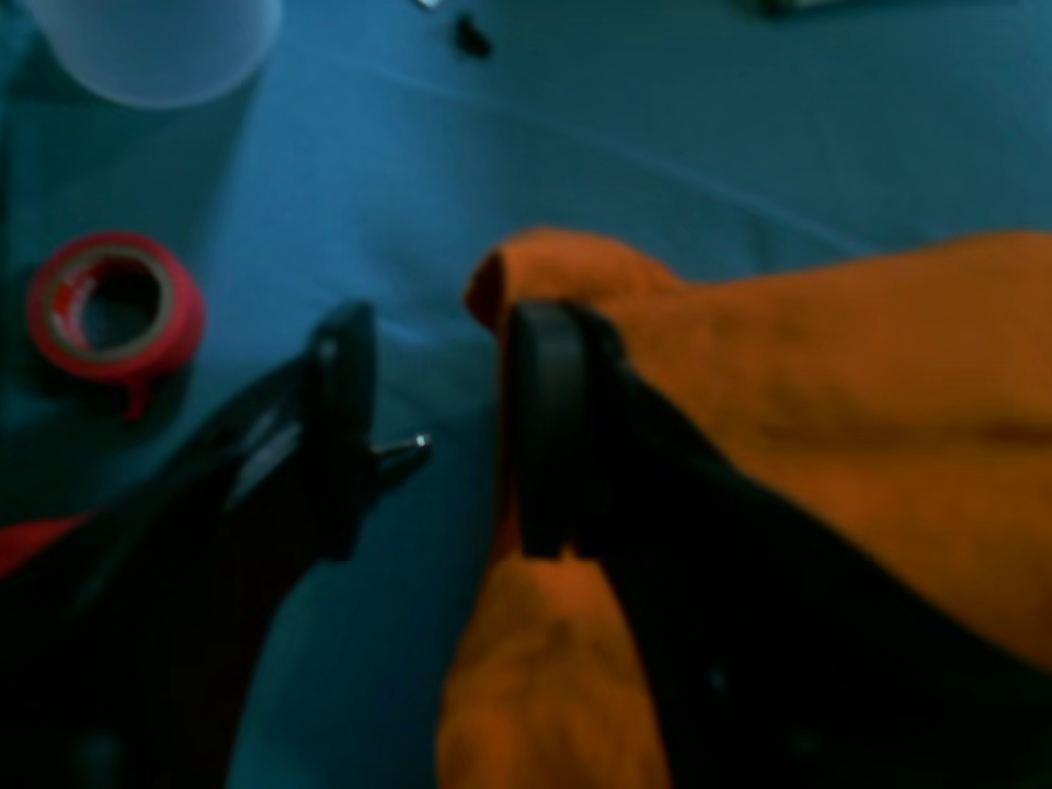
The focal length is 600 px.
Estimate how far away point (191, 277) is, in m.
0.196
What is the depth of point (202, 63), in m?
0.204
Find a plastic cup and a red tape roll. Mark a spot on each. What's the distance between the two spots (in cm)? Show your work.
Plastic cup: at (161, 53), depth: about 19.6 cm
Red tape roll: at (103, 255), depth: about 18.6 cm
Offset across the image: about 7.1 cm
Depth offset = 19.6 - 18.6 = 1.0 cm
Total distance = sqrt(offset across the image^2 + depth offset^2) = sqrt(7.1^2 + 1.0^2) = 7.2 cm
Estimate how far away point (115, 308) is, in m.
0.194
